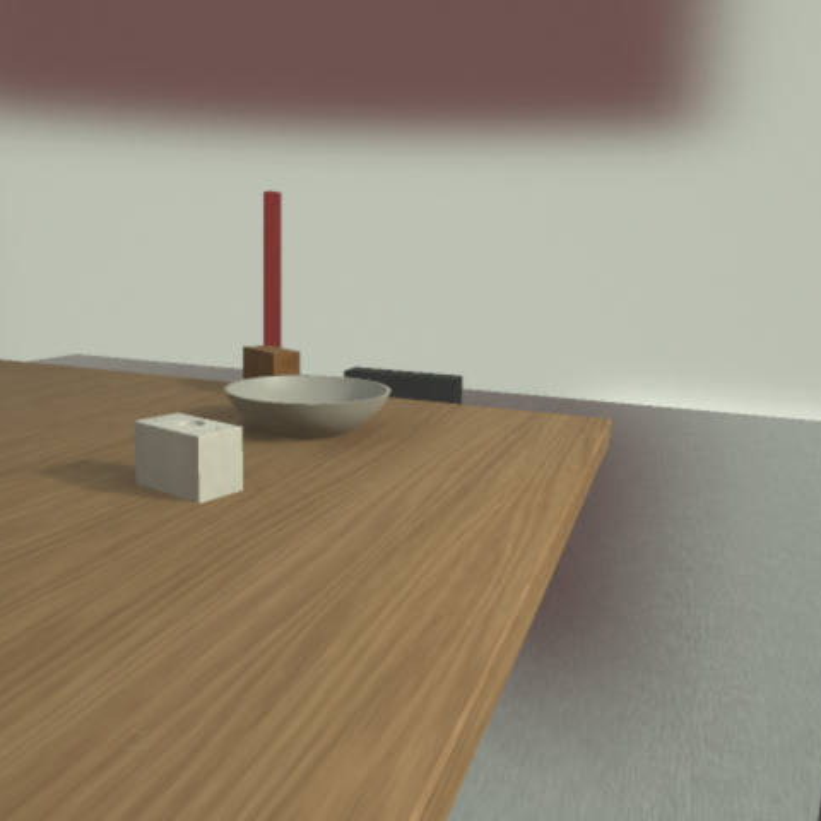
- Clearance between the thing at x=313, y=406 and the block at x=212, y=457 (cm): 10 cm
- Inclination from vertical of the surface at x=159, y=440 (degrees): 0°
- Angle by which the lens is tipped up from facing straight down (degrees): 79°
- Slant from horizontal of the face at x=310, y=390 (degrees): 54°
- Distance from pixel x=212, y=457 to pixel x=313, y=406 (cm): 15 cm
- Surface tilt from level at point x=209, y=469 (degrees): 90°
